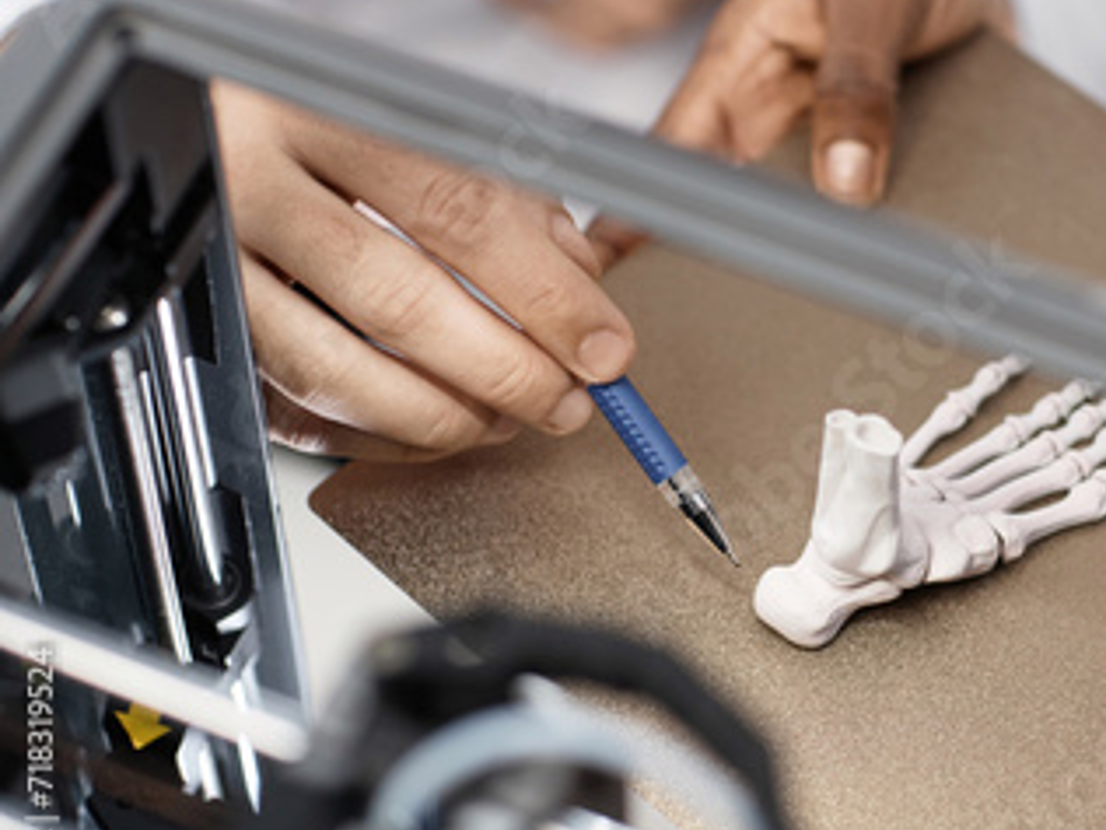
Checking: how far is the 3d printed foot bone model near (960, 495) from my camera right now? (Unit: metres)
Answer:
Measured from the camera, the 3d printed foot bone model near (960, 495) is 0.57m away.
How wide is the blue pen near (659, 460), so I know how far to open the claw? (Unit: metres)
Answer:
The blue pen near (659, 460) measures 0.01m across.
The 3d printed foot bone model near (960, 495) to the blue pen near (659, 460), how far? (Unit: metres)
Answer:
The segment joining the 3d printed foot bone model near (960, 495) and the blue pen near (659, 460) has a length of 0.07m.
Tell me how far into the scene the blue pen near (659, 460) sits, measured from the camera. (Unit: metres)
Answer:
The blue pen near (659, 460) lies at roughly 0.58m from the camera.
